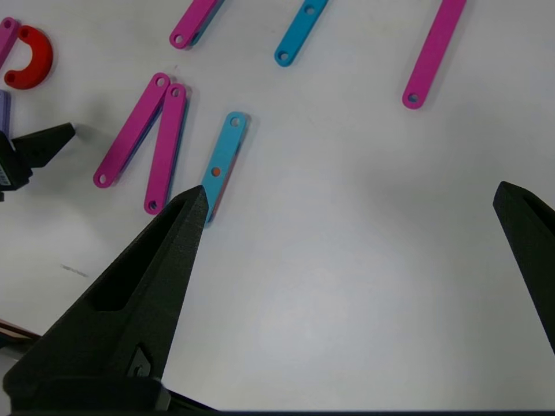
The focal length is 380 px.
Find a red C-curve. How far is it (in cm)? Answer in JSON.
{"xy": [37, 56], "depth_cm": 39.3}
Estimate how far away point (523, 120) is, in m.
0.33
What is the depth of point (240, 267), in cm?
35.3
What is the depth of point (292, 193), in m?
0.35
